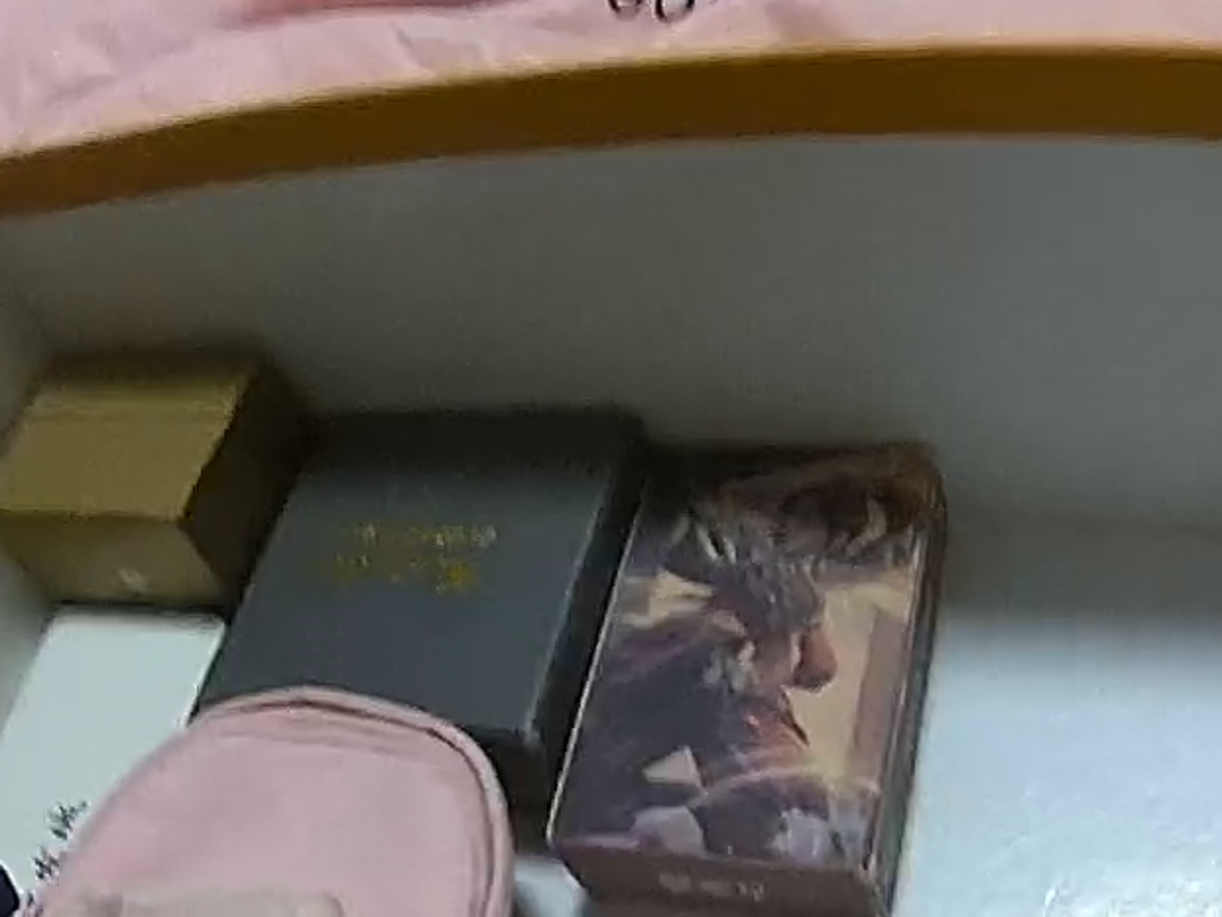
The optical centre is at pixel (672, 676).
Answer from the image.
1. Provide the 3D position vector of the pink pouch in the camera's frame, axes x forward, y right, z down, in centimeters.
(22.9, -5.7, 2.2)
